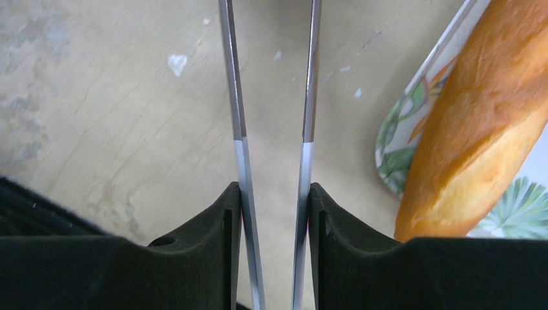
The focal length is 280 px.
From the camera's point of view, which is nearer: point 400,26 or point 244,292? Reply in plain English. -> The nearer to the camera, of point 400,26 and point 244,292, is point 400,26.
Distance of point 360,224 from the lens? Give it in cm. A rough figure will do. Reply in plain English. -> The distance from the camera to point 360,224 is 9 centimeters.
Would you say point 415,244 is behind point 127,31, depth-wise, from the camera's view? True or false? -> false
